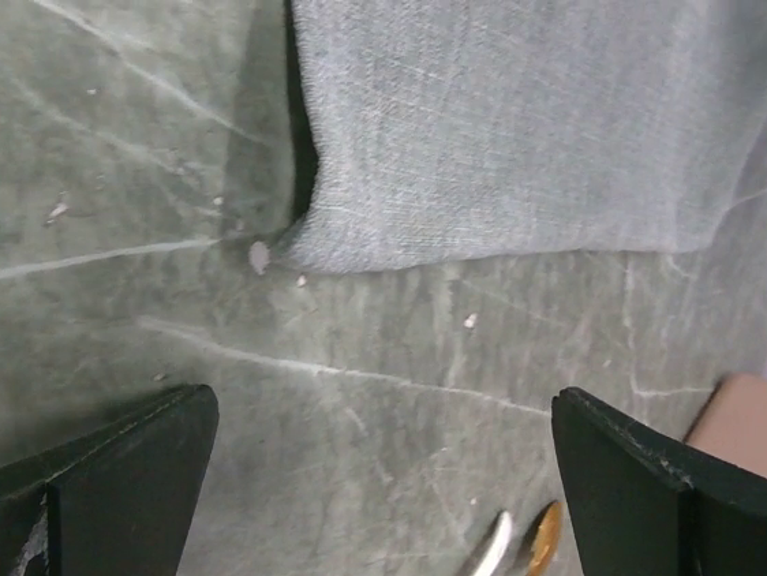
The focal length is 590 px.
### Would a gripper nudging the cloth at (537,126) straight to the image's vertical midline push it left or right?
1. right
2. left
2

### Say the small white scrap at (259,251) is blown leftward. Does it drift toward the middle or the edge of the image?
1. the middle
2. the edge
2

